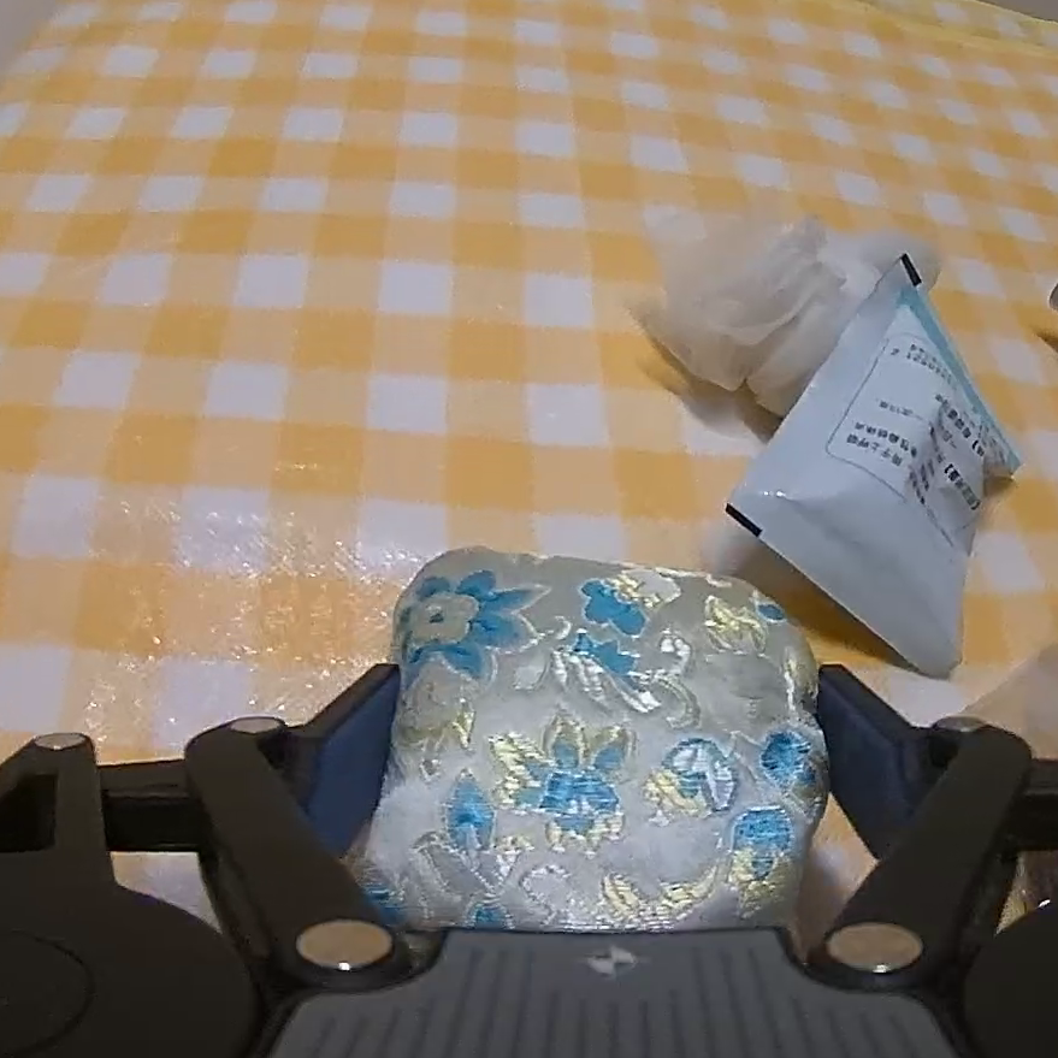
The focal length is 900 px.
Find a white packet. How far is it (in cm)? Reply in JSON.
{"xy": [890, 512], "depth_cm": 18.8}
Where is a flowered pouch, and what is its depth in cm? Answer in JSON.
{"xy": [601, 740], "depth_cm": 12.3}
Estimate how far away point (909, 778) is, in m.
0.105
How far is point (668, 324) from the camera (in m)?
0.230
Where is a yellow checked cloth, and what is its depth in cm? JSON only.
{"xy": [324, 271], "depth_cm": 23.0}
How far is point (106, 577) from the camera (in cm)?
16.6
